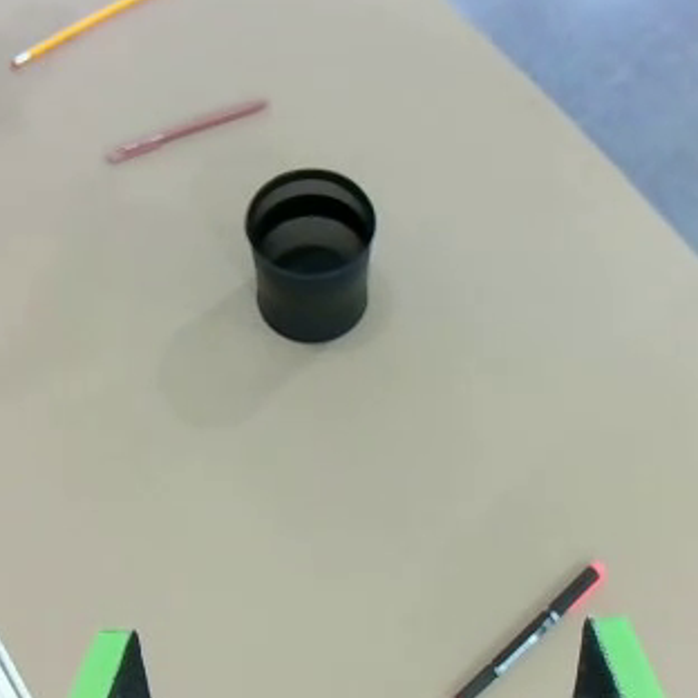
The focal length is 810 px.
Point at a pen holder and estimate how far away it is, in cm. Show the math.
Position in the image: (312, 220)
Edge pixels: (310, 171), (310, 341)
Size in pixels = 341 - 171 = 170 px
Physical size ≈ 11.9 cm
Distance from the camera = focal length × physical size / size in pixels = 810 × 11.9 / 170 = 56.7 cm
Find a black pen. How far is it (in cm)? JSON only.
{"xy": [589, 578], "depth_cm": 52.0}
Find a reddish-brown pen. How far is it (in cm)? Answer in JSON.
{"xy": [238, 112], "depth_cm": 65.3}
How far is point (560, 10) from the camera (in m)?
2.004
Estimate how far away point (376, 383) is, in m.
0.574
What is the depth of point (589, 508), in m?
0.546
